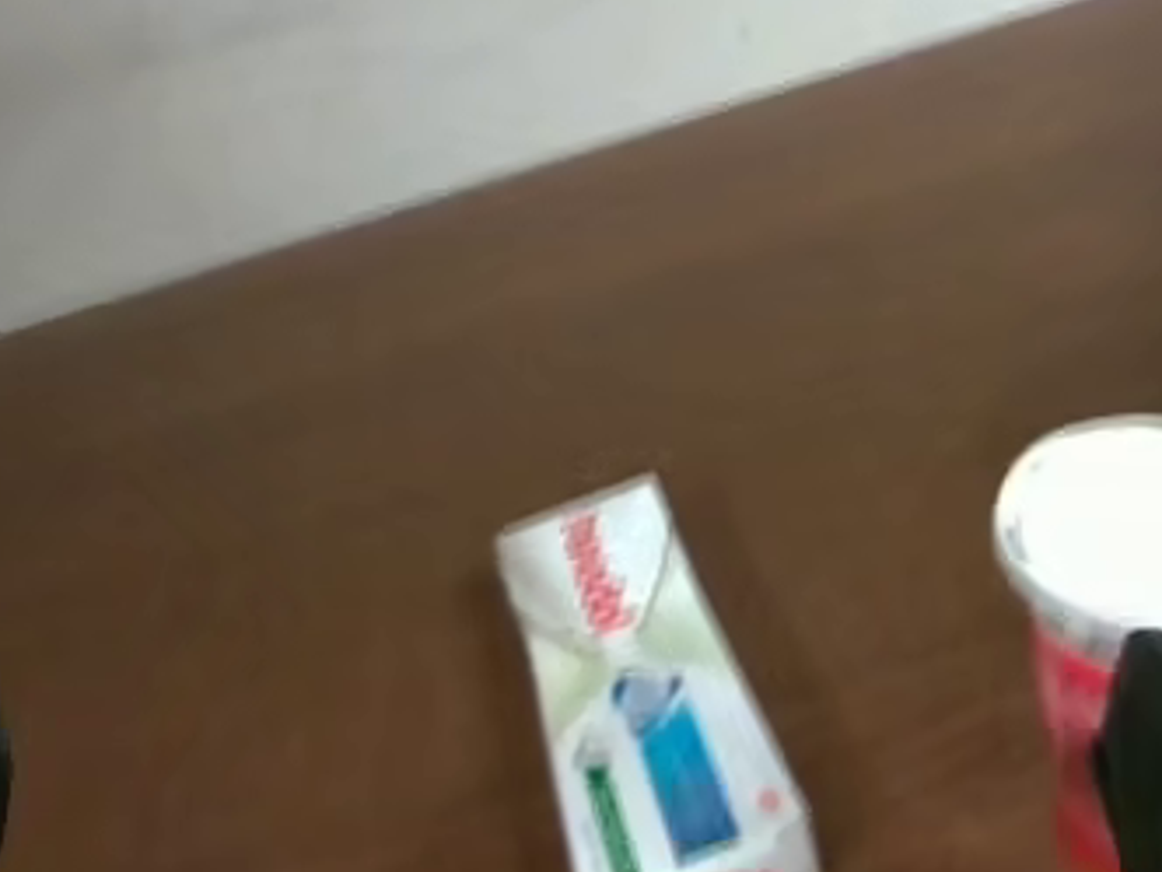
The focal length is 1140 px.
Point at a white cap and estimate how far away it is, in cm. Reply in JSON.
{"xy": [1146, 506], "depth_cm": 14.6}
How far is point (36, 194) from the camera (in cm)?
60.9
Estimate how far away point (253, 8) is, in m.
0.576
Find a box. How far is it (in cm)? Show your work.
Pixel: (673, 782)
Opposite edges: (542, 733), (743, 685)
Size in pixels = sqrt((743 - 542)**2 + (733 - 685)**2) = 207 px
True size ~ 5.0 cm
Depth = focal length * true size / size in pixels = 1140 * 5.0 / 207 = 27.5 cm
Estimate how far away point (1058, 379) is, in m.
0.369
